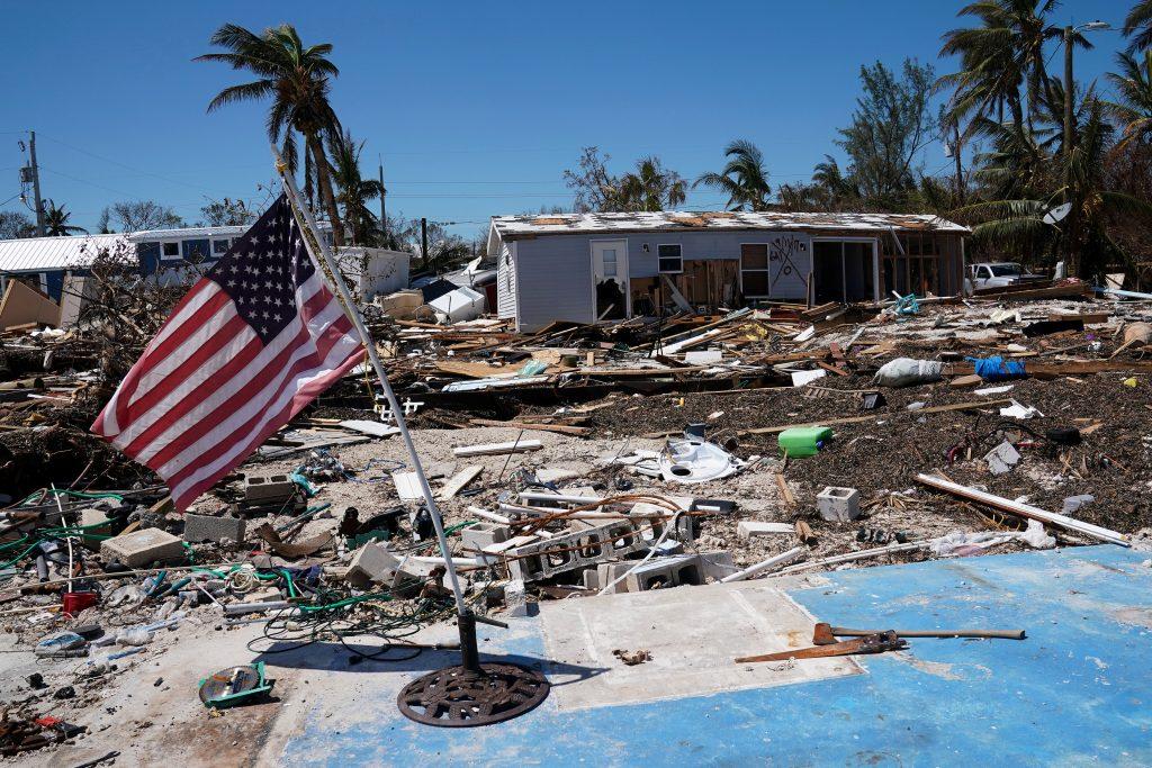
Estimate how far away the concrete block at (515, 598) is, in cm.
637.5
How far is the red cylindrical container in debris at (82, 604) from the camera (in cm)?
686.3
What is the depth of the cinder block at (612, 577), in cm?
695.7
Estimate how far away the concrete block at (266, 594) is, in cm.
691.4
